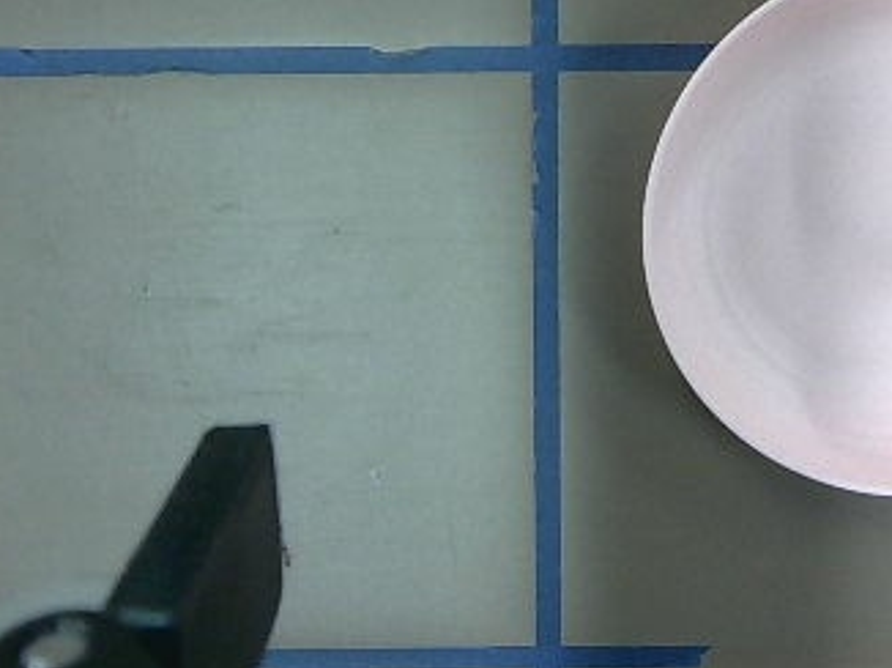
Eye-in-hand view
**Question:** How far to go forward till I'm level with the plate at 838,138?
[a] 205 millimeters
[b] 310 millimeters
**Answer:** b

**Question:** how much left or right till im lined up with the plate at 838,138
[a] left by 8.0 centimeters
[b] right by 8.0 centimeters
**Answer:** b

